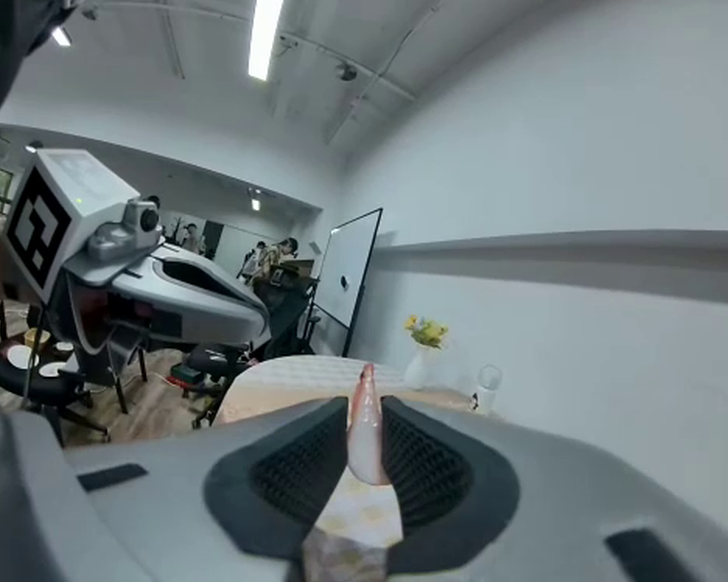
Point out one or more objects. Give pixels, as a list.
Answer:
- shrimp [364, 427]

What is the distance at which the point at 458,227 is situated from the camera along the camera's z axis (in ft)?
3.74

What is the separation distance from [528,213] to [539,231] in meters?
0.10

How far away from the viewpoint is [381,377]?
42.01 inches

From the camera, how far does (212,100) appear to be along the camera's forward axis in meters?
2.37

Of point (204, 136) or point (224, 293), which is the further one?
point (204, 136)

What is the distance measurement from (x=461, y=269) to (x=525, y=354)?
1.883 ft

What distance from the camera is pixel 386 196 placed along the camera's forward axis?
194.2 centimetres

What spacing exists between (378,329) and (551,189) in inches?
58.49

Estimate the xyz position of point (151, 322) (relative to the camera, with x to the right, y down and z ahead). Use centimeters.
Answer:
(-14.1, 2.2, 12.4)

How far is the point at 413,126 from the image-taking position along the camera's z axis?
5.888ft

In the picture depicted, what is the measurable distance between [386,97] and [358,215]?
1294 millimetres

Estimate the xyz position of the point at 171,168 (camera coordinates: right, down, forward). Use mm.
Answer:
(-4464, -2827, 4156)

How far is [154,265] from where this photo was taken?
5.51 inches

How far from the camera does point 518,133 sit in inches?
34.17

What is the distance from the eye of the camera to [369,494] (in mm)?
389

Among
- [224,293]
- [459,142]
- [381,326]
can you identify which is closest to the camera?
[224,293]

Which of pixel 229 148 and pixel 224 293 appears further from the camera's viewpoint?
pixel 229 148
